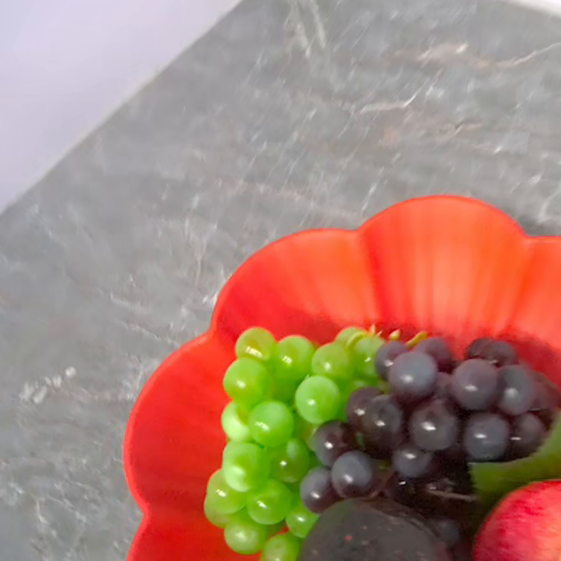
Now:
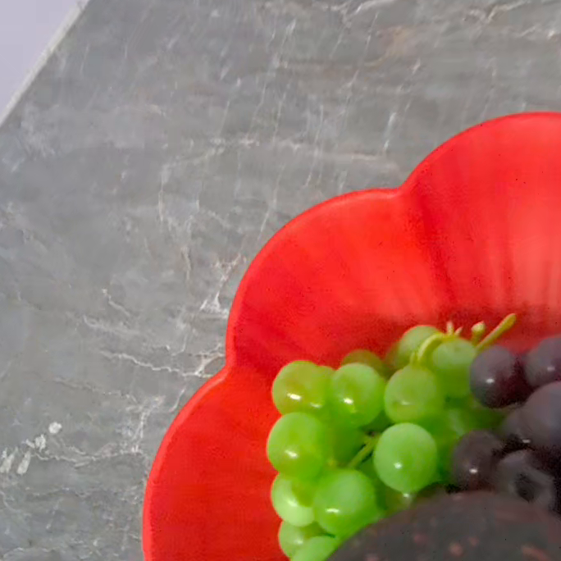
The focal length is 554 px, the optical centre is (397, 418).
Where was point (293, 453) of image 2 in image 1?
[241, 384]
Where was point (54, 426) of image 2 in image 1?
[70, 371]
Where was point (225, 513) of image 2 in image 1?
[188, 436]
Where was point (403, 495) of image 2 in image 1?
[312, 425]
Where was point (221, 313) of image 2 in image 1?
[215, 303]
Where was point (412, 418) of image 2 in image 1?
[327, 375]
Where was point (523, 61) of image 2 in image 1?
[474, 165]
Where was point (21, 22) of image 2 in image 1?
[107, 74]
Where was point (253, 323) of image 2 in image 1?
[234, 307]
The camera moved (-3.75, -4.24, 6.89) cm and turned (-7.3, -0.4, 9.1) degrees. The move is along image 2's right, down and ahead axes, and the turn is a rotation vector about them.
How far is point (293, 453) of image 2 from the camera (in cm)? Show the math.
In image 1: (241, 384)
Lens distortion: small
Corrected for the turn = (241, 384) rotated by (7.3, 0.4, -9.1) degrees = (234, 338)
Disparity in y = 338 − 453 = -115 px
Pixels from centre = 338 − 418 = -80 px
Depth = (focal length × move down − pixels from centre × move ahead) ÷ disparity = (554 × (-4.24) − (-80) × 6.89) ÷ (-115) = (-2348.96 − (-551.2)) ÷ (-115) = -1797.76 ÷ (-115) = 15.6 cm
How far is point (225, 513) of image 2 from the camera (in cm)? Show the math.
In image 1: (188, 436)
Lens distortion: small
Corrected for the turn = (188, 436) rotated by (7.3, 0.4, -9.1) degrees = (192, 398)
Disparity in y = 398 − 513 = -115 px
Pixels from centre = 398 − 418 = -20 px
Depth = (focal length × move down − pixels from centre × move ahead) ÷ disparity = (554 × (-4.24) − (-20) × 6.89) ÷ (-115) = (-2348.96 − (-137.8)) ÷ (-115) = -2211.16 ÷ (-115) = 19.2 cm
